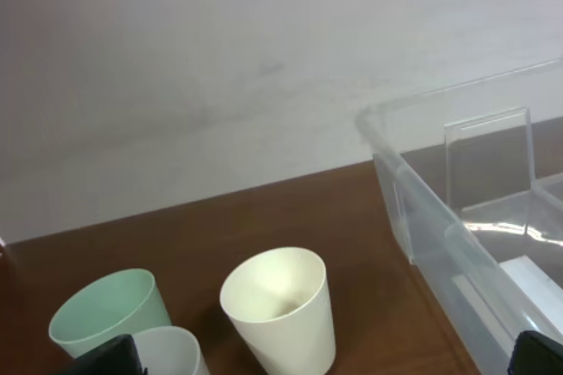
To bring the tool in line with the mint cup seen at column 115, row 307, nudge it left.
In the pointing direction, the distance still to close between the jaws and the mint cup seen at column 115, row 307 is one hundred ninety millimetres.
